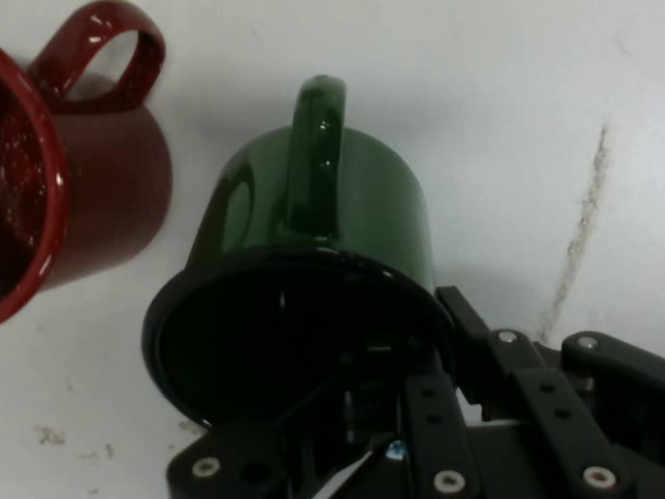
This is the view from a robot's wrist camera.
**Question:** Estimate depth: the green mug at <313, 218>.
**Answer:** Approximately 152 mm

**Question:** If I'm looking through this camera, how far away is the red mug at <88, 199>?
**Answer:** Approximately 199 mm

**Question:** Depth-wise, the surface at <410, 388> or the surface at <644, 136>: which comes first?
**Answer:** The surface at <410, 388>

**Question:** Which of the surface at <105, 176> and the surface at <246, 245> is at the greater distance from the camera?
**Answer:** The surface at <105, 176>

**Question:** Depth check: which is nearer the camera, the surface at <433, 396> or the surface at <192, 61>?
**Answer:** The surface at <433, 396>

